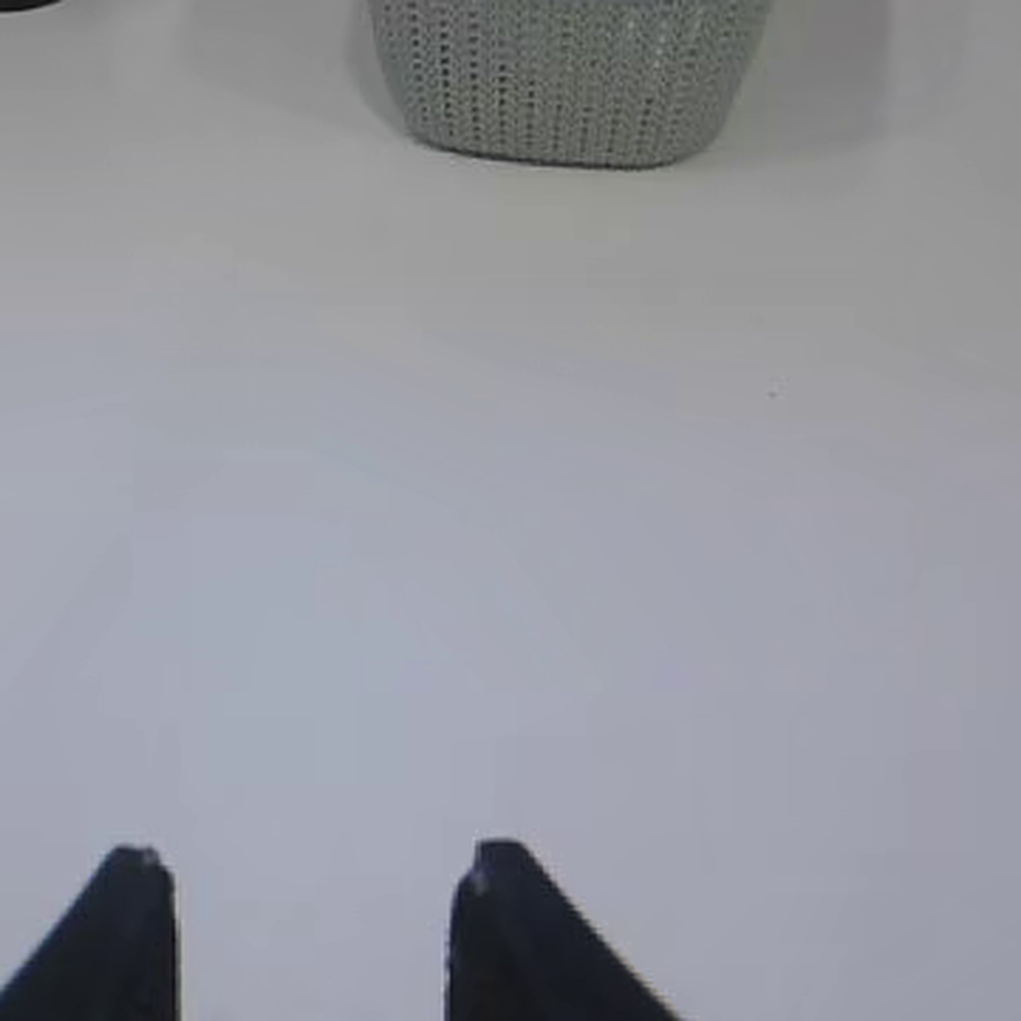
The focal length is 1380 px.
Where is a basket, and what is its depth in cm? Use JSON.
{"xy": [617, 74], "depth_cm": 48.2}
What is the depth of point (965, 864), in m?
0.346
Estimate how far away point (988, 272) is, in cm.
47.5
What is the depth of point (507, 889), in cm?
10.6
